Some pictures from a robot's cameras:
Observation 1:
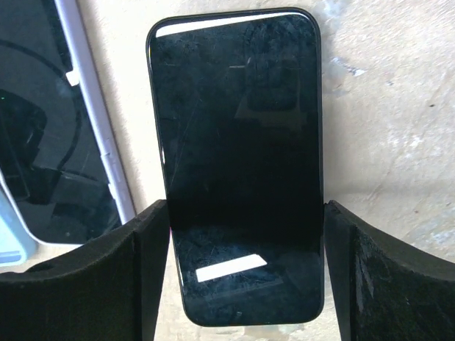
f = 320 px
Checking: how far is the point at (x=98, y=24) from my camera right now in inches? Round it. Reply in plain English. It's about 6 in away.
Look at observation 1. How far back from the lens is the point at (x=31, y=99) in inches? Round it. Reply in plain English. I'd say 7 in.
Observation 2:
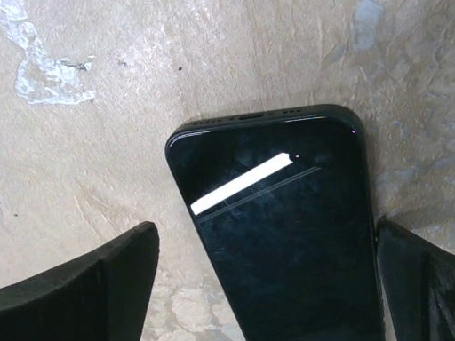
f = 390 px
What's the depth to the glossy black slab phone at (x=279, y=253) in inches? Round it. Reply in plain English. The camera is 6 in from the glossy black slab phone at (x=279, y=253).
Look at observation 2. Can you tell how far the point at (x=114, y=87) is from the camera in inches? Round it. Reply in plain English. The depth is 6 in.
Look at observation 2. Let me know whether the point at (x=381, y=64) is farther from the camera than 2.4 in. Yes
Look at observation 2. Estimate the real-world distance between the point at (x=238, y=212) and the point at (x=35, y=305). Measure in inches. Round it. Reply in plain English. That's roughly 3 in.
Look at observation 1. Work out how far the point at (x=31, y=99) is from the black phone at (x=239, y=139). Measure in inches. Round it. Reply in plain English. They're about 4 in apart.
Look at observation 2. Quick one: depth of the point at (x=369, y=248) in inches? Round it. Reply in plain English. It's roughly 6 in from the lens.
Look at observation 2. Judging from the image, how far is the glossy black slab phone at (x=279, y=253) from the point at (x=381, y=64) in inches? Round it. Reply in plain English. approx 3 in
